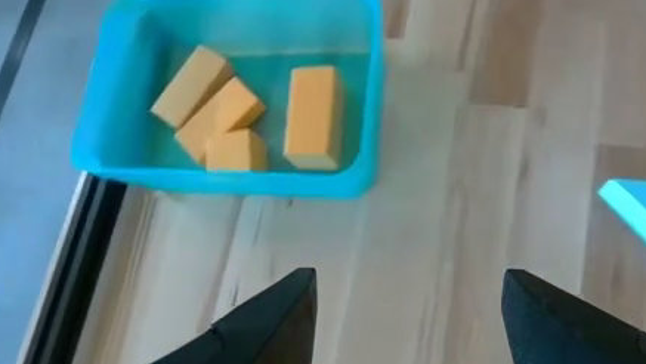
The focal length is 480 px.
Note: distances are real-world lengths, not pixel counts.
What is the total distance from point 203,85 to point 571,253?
10.73 inches

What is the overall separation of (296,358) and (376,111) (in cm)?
21.3

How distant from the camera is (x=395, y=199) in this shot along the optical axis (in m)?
0.307

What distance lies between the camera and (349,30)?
336 millimetres

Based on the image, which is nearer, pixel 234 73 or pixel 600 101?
pixel 600 101

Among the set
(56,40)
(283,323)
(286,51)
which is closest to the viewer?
(283,323)

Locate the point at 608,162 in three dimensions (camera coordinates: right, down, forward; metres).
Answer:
(0.173, -0.013, 0.274)

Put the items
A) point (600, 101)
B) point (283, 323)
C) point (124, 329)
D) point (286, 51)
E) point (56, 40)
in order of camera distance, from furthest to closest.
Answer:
point (56, 40) → point (286, 51) → point (124, 329) → point (600, 101) → point (283, 323)

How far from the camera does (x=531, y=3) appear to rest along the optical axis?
0.320m

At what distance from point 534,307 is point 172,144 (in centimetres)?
32.2

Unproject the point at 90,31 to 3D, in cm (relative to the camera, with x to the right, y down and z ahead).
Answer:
(-75.1, -48.8, 167.8)

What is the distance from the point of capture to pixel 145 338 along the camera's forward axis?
0.330m

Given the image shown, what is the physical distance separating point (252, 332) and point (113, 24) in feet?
1.072

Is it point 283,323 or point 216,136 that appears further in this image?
point 216,136

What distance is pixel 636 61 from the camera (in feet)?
0.941

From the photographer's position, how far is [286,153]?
307mm

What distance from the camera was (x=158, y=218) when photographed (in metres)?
0.356

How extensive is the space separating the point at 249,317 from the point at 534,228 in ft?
0.791

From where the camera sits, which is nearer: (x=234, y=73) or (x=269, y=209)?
(x=269, y=209)

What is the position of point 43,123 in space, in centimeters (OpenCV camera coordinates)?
(-87.3, -18.1, 161.5)

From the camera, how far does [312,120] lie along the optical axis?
0.307 m

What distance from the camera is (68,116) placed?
159.4 cm

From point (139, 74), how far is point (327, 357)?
238 millimetres
